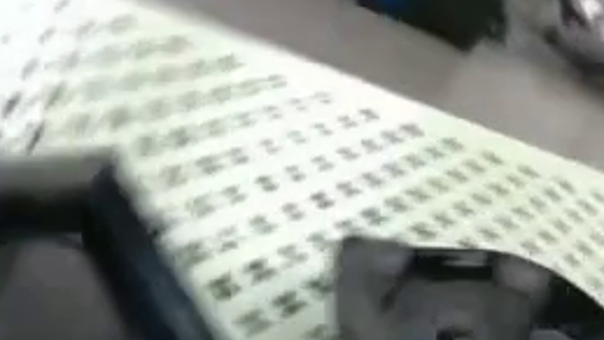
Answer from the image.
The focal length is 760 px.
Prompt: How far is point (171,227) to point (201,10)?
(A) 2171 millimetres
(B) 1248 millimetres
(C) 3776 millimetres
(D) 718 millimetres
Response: (A)

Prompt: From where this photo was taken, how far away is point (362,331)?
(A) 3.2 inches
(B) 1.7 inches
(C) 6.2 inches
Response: (C)

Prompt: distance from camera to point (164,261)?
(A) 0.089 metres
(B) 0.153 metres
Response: (B)

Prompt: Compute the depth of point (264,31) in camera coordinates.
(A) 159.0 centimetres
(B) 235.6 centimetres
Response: (B)

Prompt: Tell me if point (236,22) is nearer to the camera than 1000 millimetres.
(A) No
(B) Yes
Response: (A)

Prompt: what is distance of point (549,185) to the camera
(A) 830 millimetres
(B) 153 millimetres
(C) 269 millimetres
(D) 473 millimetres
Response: (C)

